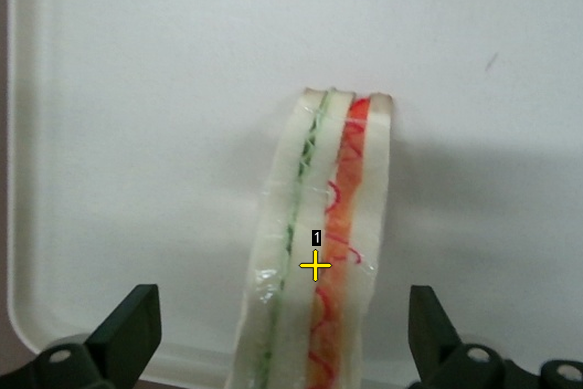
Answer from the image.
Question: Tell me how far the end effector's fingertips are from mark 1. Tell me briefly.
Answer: roughly 1.5cm

